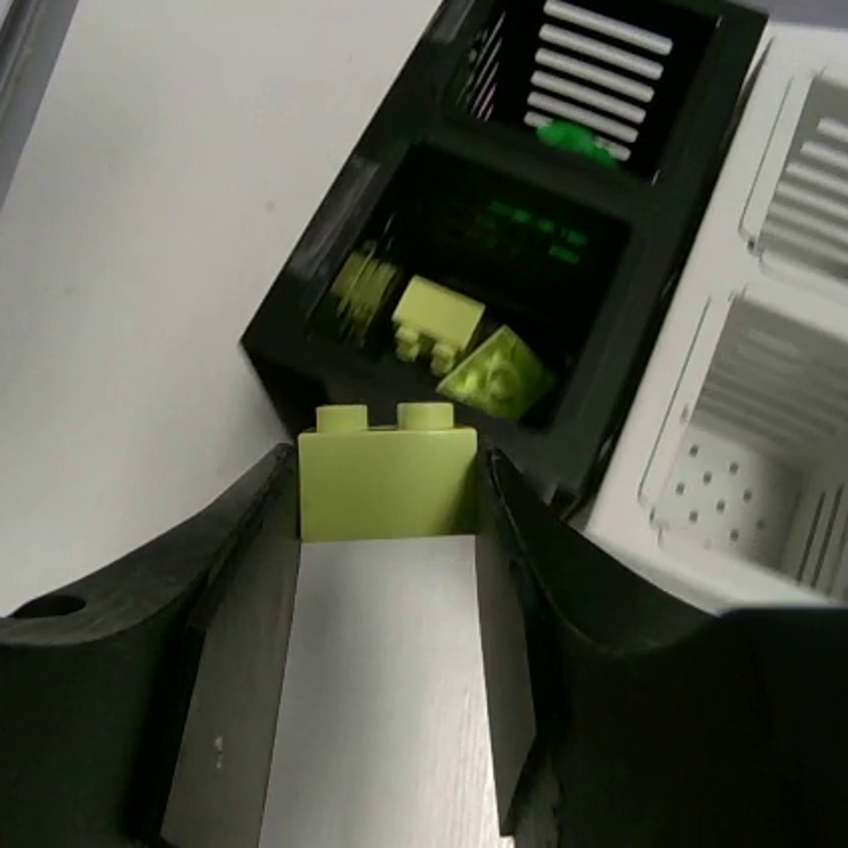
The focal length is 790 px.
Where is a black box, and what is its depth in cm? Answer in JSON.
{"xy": [452, 181], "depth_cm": 26.4}
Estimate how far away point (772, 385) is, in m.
0.271
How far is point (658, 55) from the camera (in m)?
0.295
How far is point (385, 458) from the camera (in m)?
0.139
